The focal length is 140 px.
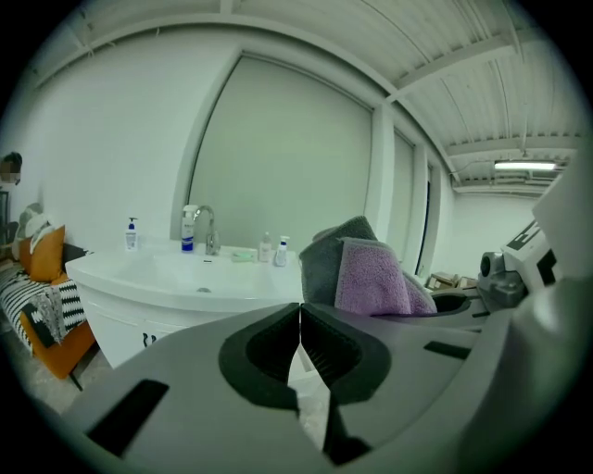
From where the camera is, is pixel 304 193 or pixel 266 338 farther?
pixel 304 193

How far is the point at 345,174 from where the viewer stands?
1236mm

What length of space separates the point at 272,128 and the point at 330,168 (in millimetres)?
592

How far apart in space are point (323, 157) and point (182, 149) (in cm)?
105.1

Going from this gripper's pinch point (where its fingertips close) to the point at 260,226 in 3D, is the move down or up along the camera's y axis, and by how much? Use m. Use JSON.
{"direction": "up", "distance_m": 0.122}

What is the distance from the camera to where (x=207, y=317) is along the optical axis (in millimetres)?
347

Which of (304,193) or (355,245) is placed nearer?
(355,245)

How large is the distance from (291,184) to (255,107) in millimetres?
698

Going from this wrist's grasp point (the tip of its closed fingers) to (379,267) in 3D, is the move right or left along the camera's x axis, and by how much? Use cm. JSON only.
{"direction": "right", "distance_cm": 6.5}

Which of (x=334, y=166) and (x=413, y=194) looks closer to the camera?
(x=334, y=166)

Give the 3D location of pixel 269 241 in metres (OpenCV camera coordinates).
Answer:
(-0.167, 0.031, 0.784)

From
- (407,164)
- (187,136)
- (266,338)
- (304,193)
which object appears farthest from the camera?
(407,164)

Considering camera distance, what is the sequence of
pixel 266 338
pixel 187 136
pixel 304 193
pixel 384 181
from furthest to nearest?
pixel 384 181, pixel 304 193, pixel 187 136, pixel 266 338

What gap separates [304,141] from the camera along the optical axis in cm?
103.7

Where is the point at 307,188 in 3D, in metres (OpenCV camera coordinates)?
(0.070, -0.388, 1.109)

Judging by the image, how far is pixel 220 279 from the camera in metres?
0.598

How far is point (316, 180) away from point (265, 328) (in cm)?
119.7

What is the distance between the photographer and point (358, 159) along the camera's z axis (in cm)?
127.3

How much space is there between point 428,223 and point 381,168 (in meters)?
1.927

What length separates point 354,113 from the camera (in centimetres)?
118.4

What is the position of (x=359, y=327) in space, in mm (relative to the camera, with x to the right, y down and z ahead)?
(31, 47, 60)

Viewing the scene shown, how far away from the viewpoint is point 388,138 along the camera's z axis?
1.206 meters

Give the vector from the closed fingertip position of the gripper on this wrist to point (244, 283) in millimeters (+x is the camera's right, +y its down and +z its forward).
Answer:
(-265, 175, 508)

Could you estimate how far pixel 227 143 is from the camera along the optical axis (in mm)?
825

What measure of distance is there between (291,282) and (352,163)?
1286 millimetres

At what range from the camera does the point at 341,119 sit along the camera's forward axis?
1136 mm

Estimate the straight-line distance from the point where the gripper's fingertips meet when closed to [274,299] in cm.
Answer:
30.8
